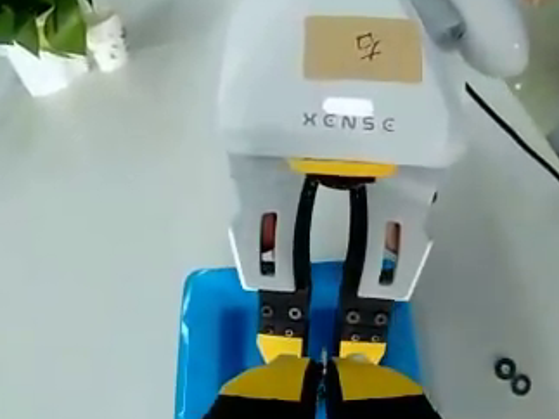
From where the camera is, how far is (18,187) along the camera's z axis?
1.135 feet

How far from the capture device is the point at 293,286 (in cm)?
15.2

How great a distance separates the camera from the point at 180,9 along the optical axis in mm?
576

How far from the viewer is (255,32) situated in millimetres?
80

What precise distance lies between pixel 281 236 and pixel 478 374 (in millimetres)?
162

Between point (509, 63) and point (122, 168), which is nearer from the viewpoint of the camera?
point (509, 63)

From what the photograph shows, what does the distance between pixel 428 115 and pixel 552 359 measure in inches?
8.96

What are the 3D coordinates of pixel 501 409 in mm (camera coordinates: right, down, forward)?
(135, 130, 174)

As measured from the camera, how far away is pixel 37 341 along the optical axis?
0.235 metres

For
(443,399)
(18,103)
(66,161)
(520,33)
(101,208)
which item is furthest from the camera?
(18,103)

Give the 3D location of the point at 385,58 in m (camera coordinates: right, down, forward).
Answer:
(0.022, -0.032, 0.071)

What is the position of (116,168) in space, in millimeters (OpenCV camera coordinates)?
(-164, -39, 340)

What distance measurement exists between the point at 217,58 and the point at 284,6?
15.90 inches

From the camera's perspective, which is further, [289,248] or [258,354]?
[258,354]

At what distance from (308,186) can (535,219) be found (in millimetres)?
228

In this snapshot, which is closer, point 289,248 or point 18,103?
point 289,248

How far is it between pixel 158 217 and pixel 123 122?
0.158m

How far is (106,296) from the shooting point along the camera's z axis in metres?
0.257

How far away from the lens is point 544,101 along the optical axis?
138.2 cm

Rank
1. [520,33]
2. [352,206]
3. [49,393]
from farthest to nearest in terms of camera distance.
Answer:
[49,393] → [352,206] → [520,33]

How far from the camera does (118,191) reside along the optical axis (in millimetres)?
320

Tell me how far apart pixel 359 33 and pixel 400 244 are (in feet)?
0.311

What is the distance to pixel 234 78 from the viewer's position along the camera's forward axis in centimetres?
8.2
